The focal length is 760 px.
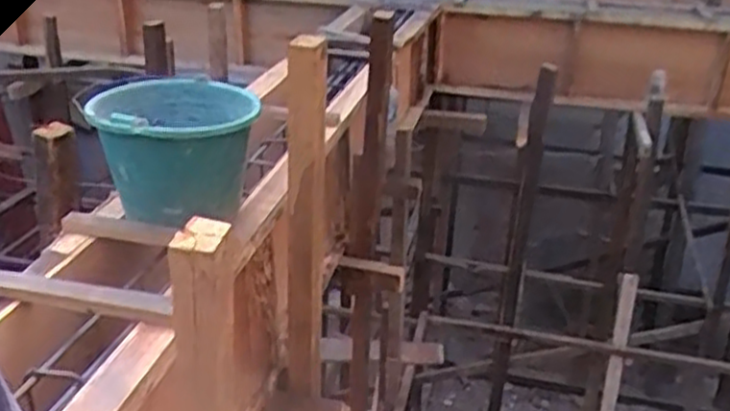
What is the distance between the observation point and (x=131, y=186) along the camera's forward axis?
4.511 feet

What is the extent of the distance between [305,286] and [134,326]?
486mm

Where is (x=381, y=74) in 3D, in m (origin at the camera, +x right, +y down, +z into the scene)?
(0.045, -0.354, 2.053)

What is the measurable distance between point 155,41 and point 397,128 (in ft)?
3.235

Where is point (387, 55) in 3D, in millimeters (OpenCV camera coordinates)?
(60, -402, 2035)

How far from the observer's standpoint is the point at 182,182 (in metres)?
1.377

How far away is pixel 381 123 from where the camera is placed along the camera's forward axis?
6.928 feet

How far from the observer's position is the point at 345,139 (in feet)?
7.262

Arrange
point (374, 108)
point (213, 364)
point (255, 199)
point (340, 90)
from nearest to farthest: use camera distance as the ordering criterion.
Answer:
point (213, 364), point (255, 199), point (374, 108), point (340, 90)

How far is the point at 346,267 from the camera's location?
2.148 metres

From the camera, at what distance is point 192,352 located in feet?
3.178

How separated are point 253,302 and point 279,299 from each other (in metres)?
0.062

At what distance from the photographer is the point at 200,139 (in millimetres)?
1333

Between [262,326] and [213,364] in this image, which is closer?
[213,364]

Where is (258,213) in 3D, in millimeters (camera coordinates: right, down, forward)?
(-217, 17, 1554)

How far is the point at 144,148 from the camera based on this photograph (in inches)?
52.94

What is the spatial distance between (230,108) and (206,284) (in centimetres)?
66.7

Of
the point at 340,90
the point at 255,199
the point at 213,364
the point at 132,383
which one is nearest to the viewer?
the point at 213,364

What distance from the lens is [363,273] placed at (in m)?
2.113

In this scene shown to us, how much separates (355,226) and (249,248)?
70.5 cm

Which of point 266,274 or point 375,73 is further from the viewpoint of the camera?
point 375,73

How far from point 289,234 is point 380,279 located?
647 mm

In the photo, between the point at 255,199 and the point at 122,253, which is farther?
the point at 255,199
